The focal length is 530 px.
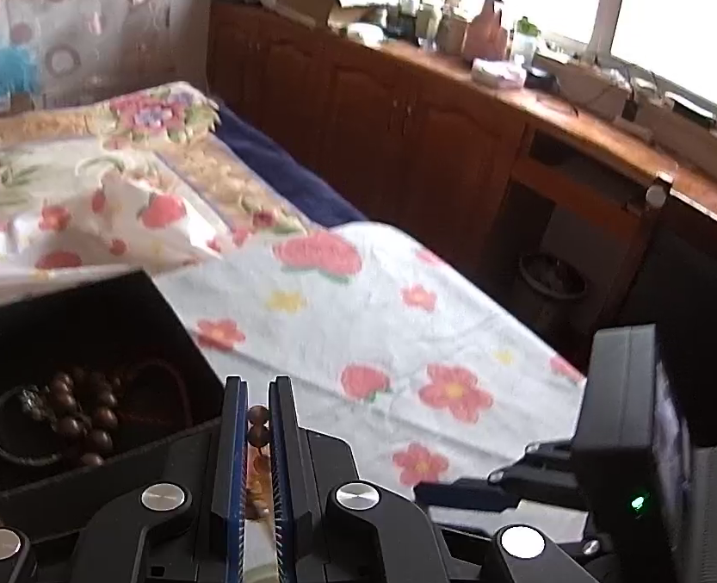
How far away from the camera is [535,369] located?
413mm

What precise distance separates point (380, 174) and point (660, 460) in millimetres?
1582

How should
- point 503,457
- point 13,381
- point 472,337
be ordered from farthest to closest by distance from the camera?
point 472,337, point 503,457, point 13,381

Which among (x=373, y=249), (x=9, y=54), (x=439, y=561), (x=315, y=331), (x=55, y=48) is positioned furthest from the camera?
(x=55, y=48)

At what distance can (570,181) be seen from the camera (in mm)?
1245

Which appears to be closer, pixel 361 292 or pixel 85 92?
pixel 361 292

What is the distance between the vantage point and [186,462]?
9.0 cm

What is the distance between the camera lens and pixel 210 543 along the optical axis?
7.1 cm

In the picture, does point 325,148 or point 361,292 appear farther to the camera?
point 325,148

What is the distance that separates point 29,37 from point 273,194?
1.350 meters

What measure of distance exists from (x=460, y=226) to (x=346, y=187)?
472 millimetres

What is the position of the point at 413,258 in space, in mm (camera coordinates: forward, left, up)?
(501, -53, 30)

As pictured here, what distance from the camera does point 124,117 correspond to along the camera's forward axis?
124.4 cm

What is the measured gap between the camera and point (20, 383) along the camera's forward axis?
27.4 centimetres

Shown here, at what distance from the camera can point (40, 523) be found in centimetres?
19.8

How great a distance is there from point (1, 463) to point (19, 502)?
6.6 centimetres

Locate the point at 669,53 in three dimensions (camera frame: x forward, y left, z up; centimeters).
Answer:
(135.5, -103.0, 71.3)

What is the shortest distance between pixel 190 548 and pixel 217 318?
31.6 centimetres

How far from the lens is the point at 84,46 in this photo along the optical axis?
5.587 feet

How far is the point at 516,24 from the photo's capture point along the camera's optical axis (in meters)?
1.488

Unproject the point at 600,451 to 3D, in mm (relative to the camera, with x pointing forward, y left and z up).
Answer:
(157, -81, -52)

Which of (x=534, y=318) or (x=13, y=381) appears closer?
(x=13, y=381)

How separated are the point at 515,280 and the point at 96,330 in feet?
5.096
